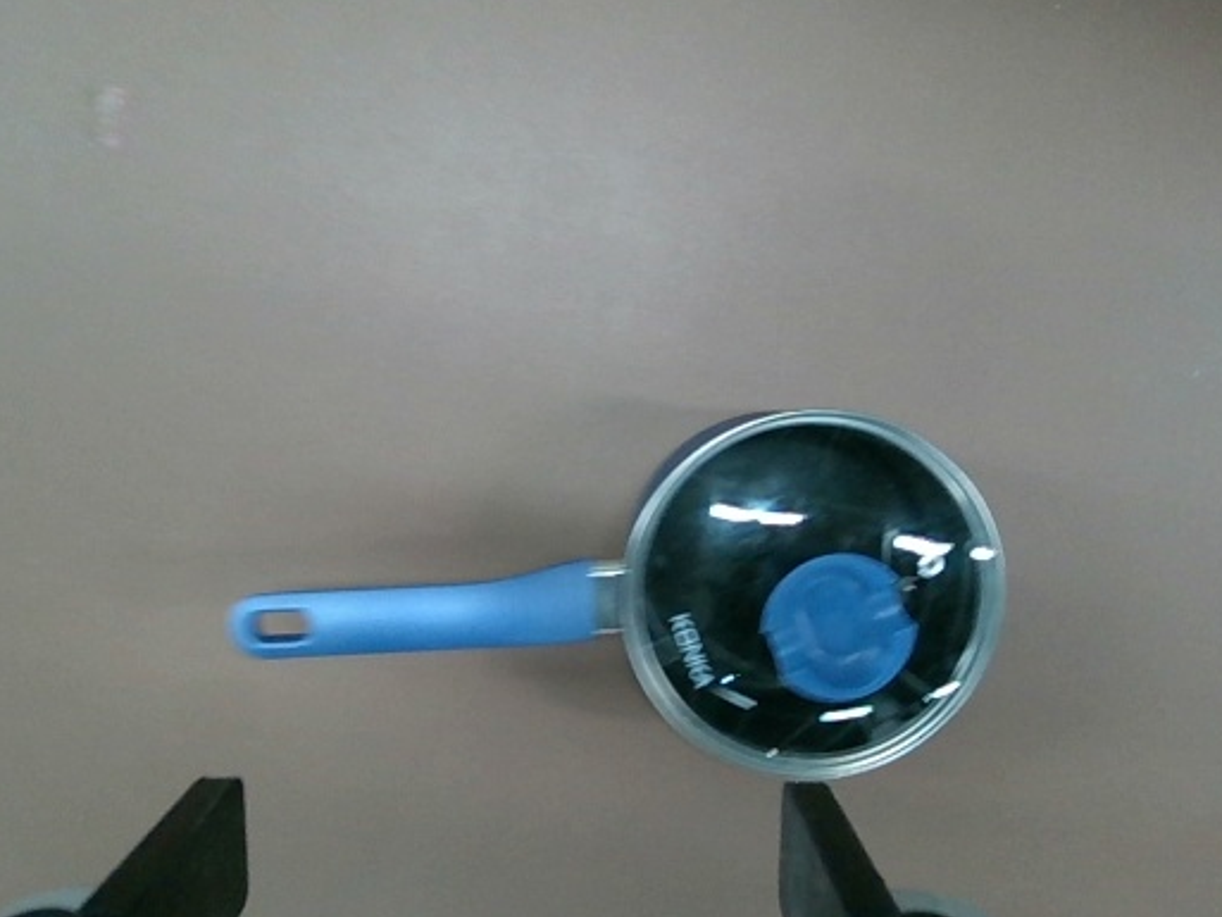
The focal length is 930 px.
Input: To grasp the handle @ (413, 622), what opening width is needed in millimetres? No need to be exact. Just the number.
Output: 29
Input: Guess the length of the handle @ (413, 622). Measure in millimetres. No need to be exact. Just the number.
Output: 176
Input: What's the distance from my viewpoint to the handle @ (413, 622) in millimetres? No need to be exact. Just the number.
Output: 414
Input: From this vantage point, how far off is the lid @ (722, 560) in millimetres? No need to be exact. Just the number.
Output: 413
